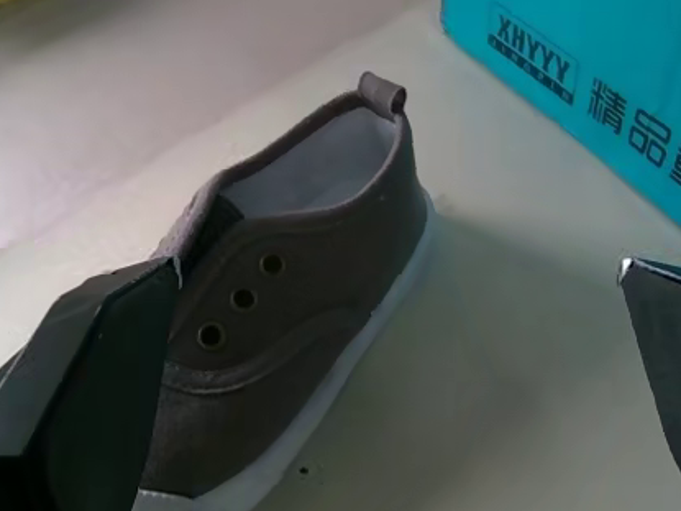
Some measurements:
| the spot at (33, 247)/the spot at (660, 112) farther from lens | spot at (33, 247) |
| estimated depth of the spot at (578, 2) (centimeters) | 22 |
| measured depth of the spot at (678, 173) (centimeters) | 22 |
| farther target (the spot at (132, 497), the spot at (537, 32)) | spot at (537, 32) |
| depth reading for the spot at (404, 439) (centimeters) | 20 |
